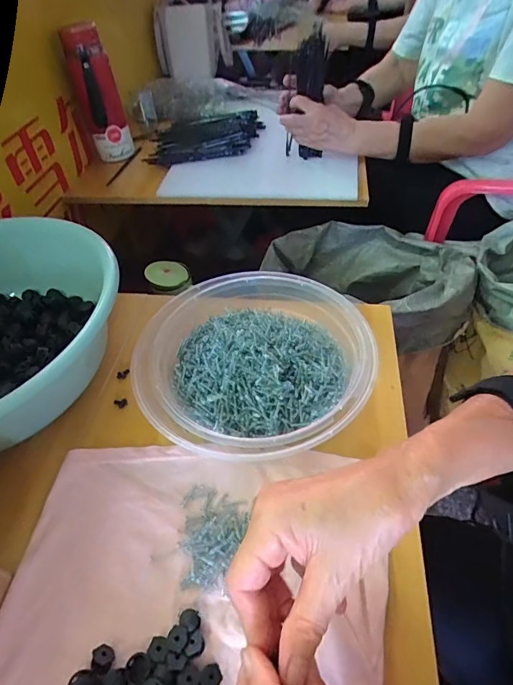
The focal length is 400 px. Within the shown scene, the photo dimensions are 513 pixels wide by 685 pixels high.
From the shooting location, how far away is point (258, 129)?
88.5cm

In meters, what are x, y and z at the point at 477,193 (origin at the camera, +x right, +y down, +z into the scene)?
(0.406, -0.274, 0.744)

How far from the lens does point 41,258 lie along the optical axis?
0.476 m

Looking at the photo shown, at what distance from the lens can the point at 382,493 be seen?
8.42 inches

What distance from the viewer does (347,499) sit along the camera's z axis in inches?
8.47

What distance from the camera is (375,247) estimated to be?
2.710 ft

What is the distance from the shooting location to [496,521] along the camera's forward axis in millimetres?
267

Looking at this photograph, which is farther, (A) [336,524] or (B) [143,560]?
(B) [143,560]

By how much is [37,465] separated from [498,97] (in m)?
0.810

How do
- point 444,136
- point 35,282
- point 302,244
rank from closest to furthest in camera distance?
point 35,282, point 444,136, point 302,244

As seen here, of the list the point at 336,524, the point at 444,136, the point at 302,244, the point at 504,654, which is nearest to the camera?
the point at 336,524

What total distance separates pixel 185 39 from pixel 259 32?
1.121 feet

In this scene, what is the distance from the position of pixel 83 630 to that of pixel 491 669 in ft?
1.093

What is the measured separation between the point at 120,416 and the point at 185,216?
973mm

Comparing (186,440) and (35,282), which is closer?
(186,440)

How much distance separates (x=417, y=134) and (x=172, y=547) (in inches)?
28.55

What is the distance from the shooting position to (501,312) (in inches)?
27.22

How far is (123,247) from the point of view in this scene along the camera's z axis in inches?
51.08

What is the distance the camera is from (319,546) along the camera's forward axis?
21.2 centimetres

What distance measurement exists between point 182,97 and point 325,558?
1.045 m

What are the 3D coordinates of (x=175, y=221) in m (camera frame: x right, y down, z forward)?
(-0.254, -0.377, 1.270)

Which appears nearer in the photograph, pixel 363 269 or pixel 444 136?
pixel 444 136

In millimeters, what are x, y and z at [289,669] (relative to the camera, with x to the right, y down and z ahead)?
(16, 164, 203)
